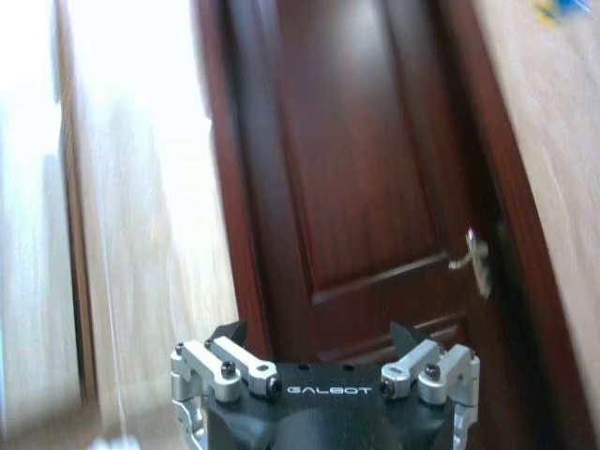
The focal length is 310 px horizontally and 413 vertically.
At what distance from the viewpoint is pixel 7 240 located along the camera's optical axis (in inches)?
38.46

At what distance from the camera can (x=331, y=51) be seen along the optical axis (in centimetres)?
104.1

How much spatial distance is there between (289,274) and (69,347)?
684mm

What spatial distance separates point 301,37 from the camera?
1064 millimetres

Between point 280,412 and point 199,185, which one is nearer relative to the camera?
point 280,412

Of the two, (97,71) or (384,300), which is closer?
(384,300)

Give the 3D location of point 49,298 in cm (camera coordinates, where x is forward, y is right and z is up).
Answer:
(94.5, -79.8, -16.1)

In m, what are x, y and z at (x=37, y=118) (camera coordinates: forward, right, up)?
(1.007, -0.887, 0.276)

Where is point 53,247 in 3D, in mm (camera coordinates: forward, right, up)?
(964, -800, -41)

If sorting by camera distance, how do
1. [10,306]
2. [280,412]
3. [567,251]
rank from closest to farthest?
[280,412]
[567,251]
[10,306]

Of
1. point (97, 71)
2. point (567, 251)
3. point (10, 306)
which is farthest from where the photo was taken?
point (97, 71)

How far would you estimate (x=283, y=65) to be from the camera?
41.68 inches

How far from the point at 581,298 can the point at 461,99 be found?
0.511 m

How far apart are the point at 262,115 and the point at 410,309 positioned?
674mm

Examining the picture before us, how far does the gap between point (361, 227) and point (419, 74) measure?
0.421 metres

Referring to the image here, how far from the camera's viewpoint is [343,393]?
0.410ft

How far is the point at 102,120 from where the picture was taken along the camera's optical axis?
1.024m

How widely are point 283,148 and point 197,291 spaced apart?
436 mm

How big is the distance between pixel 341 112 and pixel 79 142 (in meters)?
0.829

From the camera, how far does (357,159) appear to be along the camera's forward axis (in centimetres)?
99.0

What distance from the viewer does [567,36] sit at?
866 mm

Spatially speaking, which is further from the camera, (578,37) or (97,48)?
(97,48)

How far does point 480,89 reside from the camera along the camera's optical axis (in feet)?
2.812
